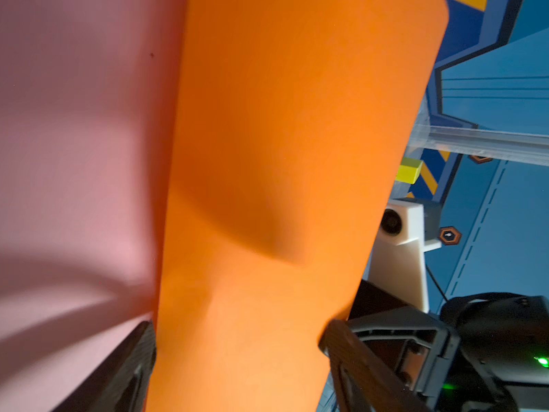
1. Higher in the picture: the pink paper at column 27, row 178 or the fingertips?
The pink paper at column 27, row 178
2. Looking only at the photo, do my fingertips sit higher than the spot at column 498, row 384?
Yes
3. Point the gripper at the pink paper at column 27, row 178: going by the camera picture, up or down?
Up
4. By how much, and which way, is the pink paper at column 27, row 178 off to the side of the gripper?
5.8 centimeters left
